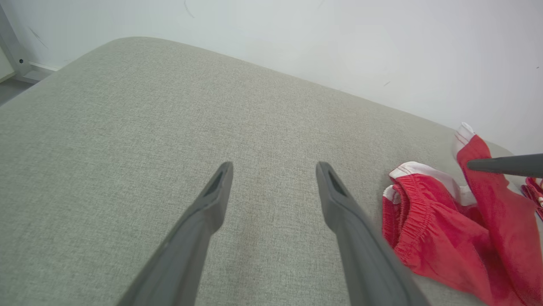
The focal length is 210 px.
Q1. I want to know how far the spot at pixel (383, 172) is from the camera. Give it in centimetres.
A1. 27.5 cm

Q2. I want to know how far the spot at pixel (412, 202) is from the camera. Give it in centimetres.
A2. 20.2 cm

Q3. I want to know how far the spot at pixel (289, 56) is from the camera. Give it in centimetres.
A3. 56.1 cm

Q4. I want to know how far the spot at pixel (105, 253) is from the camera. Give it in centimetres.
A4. 15.2 cm

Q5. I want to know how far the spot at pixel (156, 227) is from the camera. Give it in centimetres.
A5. 17.1 cm

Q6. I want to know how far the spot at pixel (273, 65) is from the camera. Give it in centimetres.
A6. 58.0 cm

